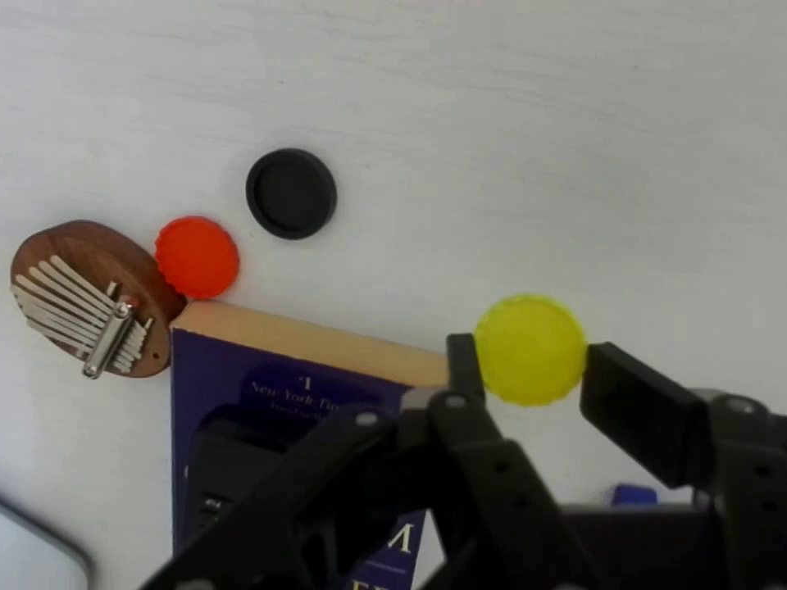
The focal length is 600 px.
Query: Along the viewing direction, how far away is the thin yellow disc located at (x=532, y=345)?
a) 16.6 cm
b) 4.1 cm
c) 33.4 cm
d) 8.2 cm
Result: a
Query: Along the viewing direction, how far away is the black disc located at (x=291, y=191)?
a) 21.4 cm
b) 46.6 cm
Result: a
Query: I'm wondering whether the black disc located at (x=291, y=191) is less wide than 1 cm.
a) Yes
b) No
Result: b
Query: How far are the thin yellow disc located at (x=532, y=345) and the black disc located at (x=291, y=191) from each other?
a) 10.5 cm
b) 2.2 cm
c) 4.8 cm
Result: a
